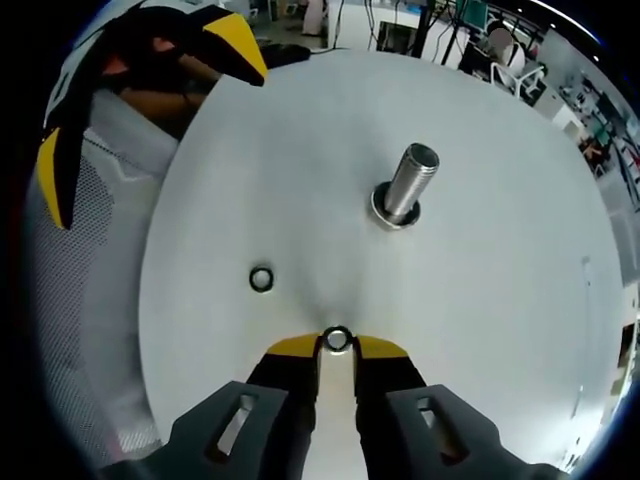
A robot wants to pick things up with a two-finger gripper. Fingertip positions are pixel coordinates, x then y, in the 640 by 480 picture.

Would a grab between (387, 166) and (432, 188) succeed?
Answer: Yes

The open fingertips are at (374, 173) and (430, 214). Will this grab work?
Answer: Yes

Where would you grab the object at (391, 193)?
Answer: [[354, 193], [448, 189]]

